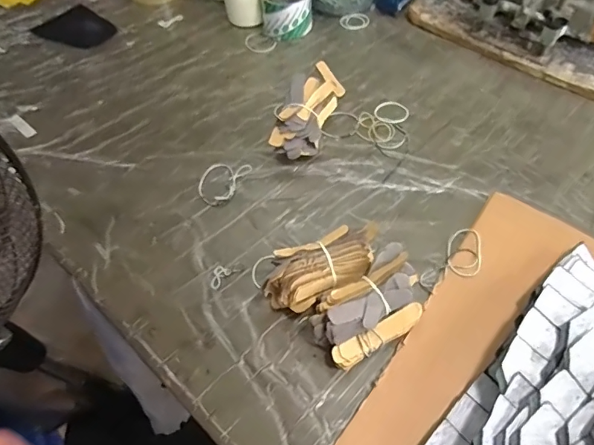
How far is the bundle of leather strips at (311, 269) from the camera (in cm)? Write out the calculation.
Edges: (263, 292), (372, 250)
Physical size ~ 11.9 cm
Size in the image = sqrt((372 - 263)**2 + (292 - 250)**2) = 117 px
Focal length ~ 450 px
Depth = focal length * physical size / size in the image = 450 * 11.9 / 117 = 45.8 cm
